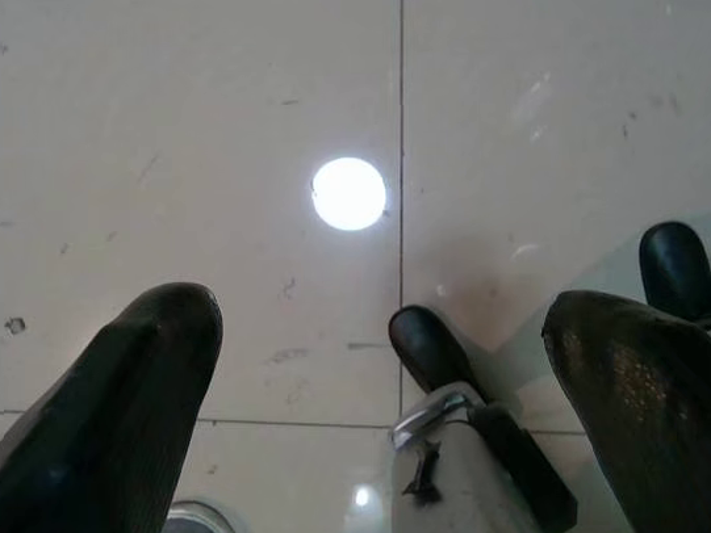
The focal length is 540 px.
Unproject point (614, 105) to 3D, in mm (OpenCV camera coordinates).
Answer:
(304, -189, 628)

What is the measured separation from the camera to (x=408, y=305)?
66.9 cm

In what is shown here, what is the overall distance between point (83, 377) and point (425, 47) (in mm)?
645

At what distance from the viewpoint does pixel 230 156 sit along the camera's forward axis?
669mm

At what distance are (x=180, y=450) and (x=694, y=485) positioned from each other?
0.070 metres

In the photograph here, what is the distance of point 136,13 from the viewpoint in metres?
0.660

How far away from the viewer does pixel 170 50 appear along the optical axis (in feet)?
2.170

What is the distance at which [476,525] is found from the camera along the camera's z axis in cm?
20.5

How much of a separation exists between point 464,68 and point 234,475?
0.588 m

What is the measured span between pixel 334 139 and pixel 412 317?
0.779ft

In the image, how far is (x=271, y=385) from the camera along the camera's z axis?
0.688 meters

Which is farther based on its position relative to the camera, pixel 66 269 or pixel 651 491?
pixel 66 269

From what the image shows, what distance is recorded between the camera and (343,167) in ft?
2.159

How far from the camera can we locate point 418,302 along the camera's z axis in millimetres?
669

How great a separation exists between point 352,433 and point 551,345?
61.7cm

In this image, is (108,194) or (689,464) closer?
(689,464)

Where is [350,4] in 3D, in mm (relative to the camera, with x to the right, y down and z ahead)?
(-7, -318, 638)

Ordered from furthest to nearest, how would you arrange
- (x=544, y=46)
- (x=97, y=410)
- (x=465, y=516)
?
(x=544, y=46), (x=465, y=516), (x=97, y=410)

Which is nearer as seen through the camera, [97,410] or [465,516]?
[97,410]

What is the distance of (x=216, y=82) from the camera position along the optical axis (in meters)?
0.661

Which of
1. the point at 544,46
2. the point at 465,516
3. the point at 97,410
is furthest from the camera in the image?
the point at 544,46

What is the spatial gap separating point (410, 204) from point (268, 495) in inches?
16.41

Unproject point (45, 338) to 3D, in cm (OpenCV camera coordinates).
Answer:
(-41.3, 9.6, 70.1)
